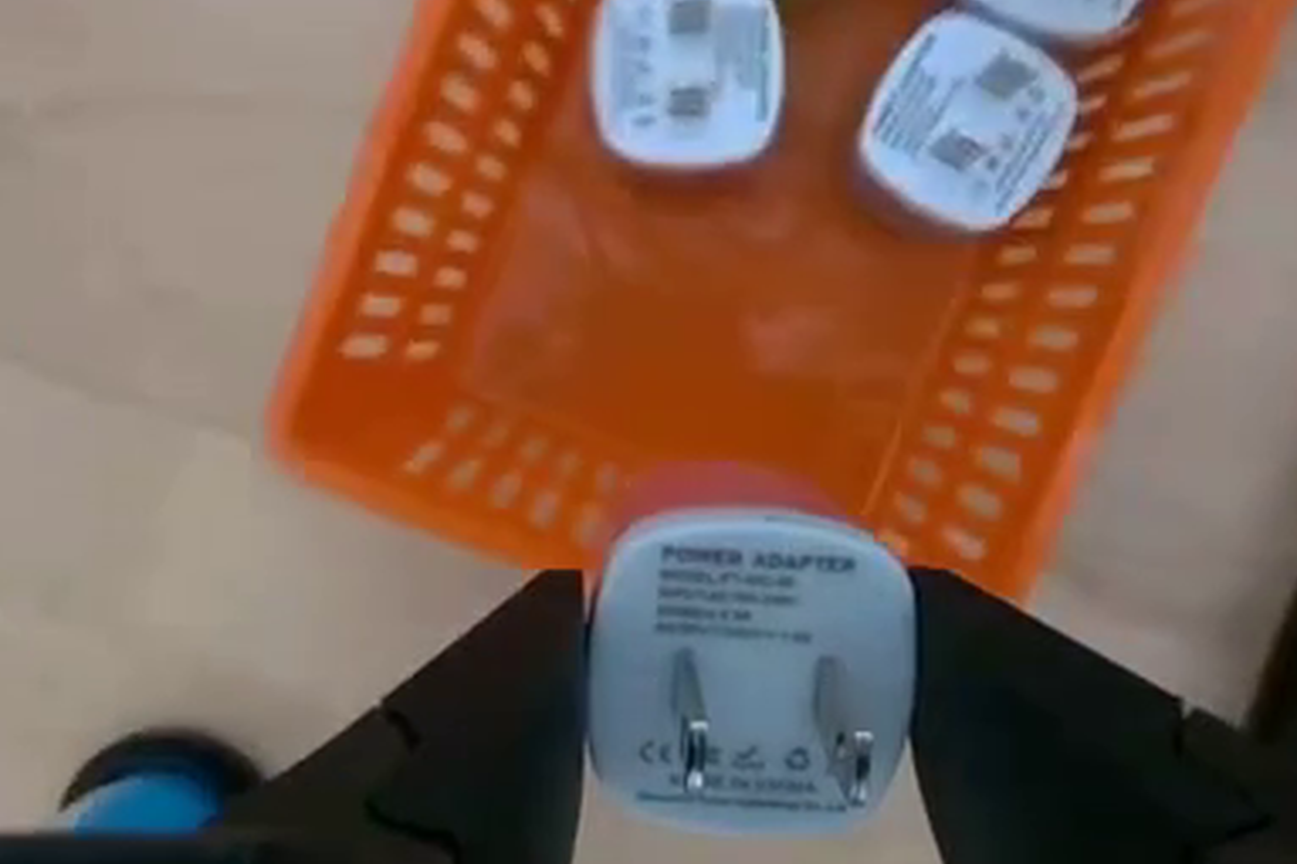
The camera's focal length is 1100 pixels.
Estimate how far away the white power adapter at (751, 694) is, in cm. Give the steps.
Real size: about 2.9 cm
Edges: (751, 509), (751, 831)
Size in the image = 831 - 509 = 322 px
Distance from the camera = focal length * real size / size in the image = 1100 * 2.9 / 322 = 9.9 cm
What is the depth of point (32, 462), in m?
0.227
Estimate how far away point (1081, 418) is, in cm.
16.0
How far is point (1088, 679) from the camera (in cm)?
7.9
